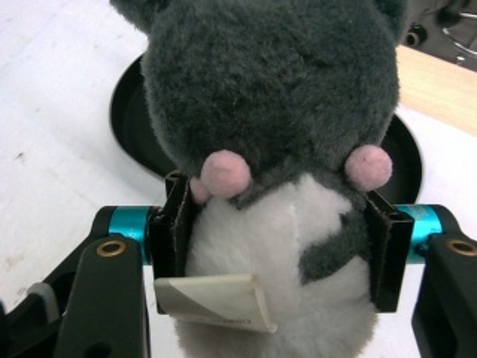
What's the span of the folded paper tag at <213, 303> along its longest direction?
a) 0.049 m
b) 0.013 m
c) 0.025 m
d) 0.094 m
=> c) 0.025 m
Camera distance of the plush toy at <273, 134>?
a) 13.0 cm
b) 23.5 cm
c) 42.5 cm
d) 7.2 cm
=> d) 7.2 cm
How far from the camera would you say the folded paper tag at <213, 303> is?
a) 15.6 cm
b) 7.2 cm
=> b) 7.2 cm
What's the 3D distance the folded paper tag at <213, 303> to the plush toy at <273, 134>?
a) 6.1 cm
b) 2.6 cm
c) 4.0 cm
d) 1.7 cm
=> c) 4.0 cm
